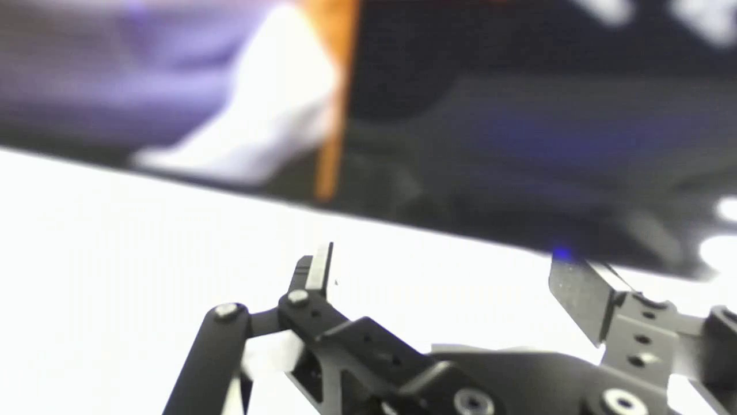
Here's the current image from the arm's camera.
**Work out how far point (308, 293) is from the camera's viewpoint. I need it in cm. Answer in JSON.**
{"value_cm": 11.6}

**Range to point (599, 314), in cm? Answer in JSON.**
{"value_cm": 12.5}

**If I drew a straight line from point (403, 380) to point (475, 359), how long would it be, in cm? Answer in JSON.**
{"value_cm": 1.9}

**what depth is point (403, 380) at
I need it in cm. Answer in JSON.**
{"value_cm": 7.8}

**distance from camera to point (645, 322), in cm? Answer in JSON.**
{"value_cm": 10.2}

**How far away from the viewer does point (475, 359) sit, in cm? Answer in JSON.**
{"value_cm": 8.7}

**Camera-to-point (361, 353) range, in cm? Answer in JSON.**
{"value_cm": 8.7}

